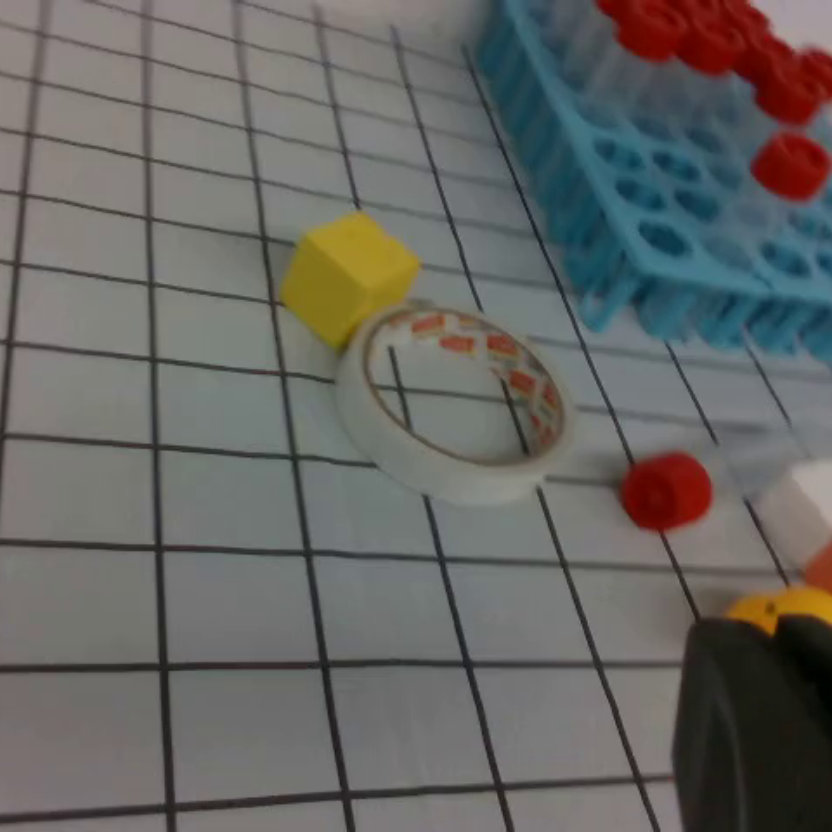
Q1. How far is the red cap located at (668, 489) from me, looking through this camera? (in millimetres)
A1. 374 millimetres

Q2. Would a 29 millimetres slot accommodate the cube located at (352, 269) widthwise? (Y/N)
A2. N

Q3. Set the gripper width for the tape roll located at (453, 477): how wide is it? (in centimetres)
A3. 8.3 centimetres

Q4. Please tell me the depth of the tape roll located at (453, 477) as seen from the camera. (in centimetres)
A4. 35.3 centimetres

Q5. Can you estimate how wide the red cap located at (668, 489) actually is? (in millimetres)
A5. 31 millimetres

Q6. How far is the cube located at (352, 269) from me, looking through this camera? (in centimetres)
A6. 39.1 centimetres

